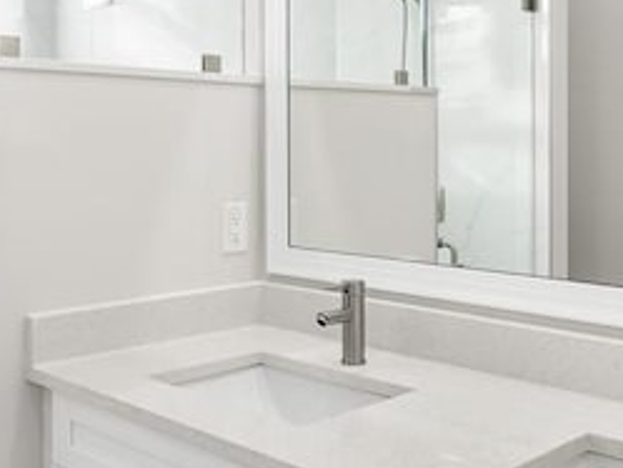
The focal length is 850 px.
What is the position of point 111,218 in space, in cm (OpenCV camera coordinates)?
(-41, -3, 171)

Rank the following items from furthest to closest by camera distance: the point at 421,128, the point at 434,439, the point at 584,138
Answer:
the point at 421,128
the point at 584,138
the point at 434,439

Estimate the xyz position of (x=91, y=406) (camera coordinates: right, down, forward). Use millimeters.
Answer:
(-384, 296, 1485)

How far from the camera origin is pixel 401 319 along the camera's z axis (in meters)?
1.74

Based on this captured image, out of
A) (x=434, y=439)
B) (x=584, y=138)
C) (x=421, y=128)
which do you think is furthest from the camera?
(x=421, y=128)

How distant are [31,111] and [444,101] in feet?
2.64

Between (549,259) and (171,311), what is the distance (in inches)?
31.0

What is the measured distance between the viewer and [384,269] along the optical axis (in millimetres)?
1822

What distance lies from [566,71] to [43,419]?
116 centimetres

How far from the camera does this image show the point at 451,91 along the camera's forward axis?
1.68m

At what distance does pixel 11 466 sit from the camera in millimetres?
1595

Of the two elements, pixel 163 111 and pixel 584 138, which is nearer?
pixel 584 138

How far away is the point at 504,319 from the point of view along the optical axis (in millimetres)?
1607

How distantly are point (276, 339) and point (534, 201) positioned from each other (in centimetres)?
64

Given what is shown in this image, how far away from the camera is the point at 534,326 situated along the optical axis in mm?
1554

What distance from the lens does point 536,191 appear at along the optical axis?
1.57 meters

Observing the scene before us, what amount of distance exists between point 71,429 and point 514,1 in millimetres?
1121

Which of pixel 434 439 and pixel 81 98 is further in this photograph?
pixel 81 98

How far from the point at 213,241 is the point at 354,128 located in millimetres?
406

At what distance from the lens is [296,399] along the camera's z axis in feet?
5.62

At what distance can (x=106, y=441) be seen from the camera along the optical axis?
1.47 m

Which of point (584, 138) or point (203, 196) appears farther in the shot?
point (203, 196)

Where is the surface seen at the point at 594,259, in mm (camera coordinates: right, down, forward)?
(479, 38, 1477)
